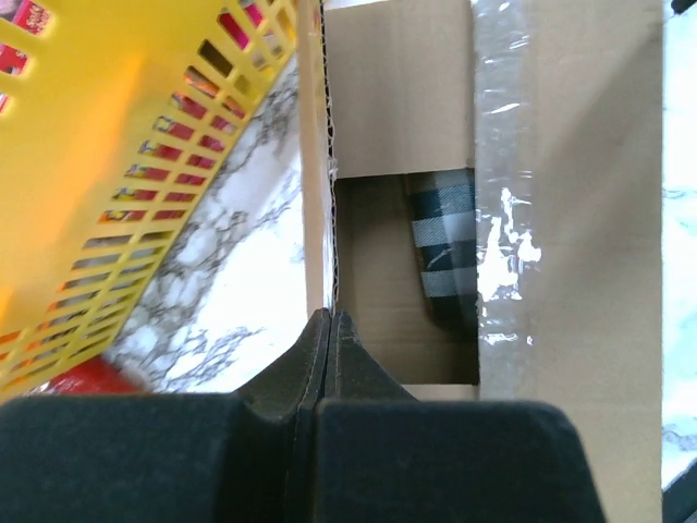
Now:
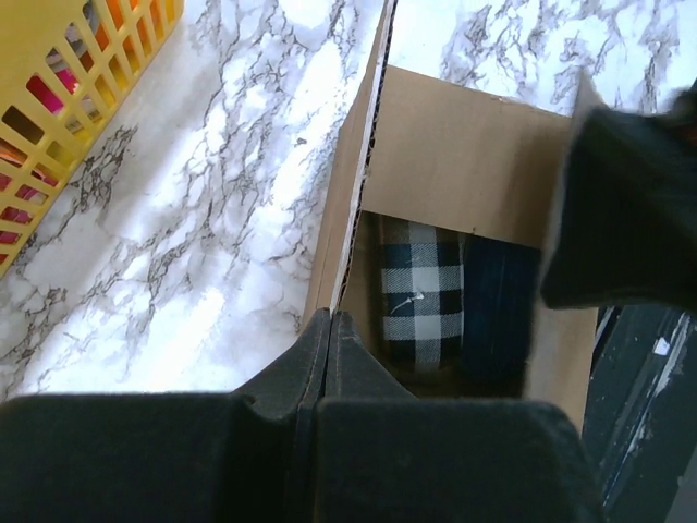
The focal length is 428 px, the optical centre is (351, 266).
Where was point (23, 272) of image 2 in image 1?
[216, 195]
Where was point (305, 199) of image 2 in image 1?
hidden
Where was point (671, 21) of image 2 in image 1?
out of view
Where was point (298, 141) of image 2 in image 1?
hidden
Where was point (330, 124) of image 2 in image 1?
hidden
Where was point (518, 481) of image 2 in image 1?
on the gripper
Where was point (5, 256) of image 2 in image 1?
[204, 179]
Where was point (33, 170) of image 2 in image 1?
[223, 102]
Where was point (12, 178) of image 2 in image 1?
[207, 108]
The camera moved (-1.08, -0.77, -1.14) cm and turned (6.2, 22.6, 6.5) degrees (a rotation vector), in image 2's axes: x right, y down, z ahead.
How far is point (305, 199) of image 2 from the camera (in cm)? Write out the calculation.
In image 1: hidden, so can't triangulate
Depth by eye ≈ 32.3 cm
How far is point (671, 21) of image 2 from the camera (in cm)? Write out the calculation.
In image 1: out of view, so can't triangulate
Depth by eye ≈ 40.4 cm
